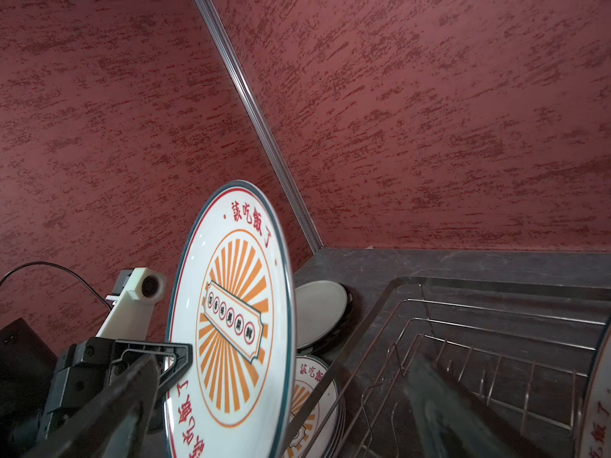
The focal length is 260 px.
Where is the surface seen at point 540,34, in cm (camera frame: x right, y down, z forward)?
(31.5, -24.8, 37.7)

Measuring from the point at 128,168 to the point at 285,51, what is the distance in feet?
1.618

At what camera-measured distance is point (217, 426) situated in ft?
0.497

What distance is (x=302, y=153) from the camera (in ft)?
2.642

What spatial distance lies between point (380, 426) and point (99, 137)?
78.5cm

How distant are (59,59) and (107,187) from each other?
290 millimetres

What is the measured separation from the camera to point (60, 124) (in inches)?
20.89

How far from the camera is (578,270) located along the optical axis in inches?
16.96

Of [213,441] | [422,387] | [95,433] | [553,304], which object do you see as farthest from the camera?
[553,304]

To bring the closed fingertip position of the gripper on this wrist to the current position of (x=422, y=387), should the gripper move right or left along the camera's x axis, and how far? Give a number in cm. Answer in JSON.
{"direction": "right", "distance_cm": 4.8}

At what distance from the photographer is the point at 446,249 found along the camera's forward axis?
0.647 m

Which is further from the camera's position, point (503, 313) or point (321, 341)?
point (321, 341)

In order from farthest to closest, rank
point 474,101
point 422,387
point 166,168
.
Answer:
1. point 166,168
2. point 474,101
3. point 422,387

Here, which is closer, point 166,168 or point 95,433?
point 95,433

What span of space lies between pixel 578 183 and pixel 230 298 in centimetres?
54.6

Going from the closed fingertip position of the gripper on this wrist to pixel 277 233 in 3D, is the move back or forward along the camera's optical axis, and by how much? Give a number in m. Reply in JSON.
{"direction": "forward", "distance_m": 0.032}

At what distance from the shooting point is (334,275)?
72.9cm

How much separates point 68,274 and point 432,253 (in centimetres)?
83.0

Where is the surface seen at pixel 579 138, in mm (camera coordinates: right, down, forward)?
(389, -123, 409)

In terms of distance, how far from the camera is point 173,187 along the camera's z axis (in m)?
0.682

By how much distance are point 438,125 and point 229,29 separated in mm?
655

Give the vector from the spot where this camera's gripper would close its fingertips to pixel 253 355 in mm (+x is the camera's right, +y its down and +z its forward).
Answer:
(-18, 16, 44)

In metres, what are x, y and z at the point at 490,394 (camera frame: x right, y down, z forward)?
(0.213, 0.181, 0.330)

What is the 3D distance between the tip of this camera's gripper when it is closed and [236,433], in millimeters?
71

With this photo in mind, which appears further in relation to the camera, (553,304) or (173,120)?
(173,120)

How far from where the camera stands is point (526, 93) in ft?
1.368

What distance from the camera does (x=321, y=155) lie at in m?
0.754
